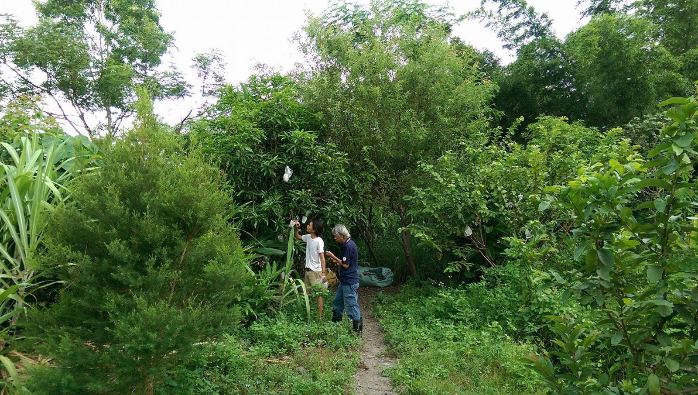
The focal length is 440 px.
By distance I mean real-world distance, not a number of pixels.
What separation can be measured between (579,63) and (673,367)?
1313cm

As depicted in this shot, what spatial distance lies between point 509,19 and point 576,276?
15164mm

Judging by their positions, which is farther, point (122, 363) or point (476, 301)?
point (476, 301)

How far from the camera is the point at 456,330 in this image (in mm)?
5473

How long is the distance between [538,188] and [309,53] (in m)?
4.62

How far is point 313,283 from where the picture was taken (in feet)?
21.6

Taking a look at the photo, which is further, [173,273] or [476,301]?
[476,301]

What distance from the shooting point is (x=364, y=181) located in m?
8.11

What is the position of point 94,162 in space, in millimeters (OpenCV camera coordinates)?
(-2477, -343, 4316)

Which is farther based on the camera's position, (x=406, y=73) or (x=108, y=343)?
(x=406, y=73)

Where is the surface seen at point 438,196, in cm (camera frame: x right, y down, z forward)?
(141, -1, 697)

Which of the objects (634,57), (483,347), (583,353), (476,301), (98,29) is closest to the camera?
(583,353)

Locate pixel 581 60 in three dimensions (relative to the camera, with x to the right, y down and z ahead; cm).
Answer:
(651, -385, 1245)

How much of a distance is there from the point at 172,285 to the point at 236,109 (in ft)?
14.6

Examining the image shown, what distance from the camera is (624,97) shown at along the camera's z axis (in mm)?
11750

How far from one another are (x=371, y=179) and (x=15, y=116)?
505cm

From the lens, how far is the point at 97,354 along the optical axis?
278 cm

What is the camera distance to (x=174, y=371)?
3.29 meters

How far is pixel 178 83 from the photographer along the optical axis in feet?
57.9

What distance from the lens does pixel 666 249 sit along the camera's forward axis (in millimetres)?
1753

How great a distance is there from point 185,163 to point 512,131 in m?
5.95

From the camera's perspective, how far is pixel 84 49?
605 inches

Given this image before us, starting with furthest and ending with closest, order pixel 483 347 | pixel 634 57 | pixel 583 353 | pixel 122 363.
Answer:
pixel 634 57 > pixel 483 347 > pixel 122 363 > pixel 583 353
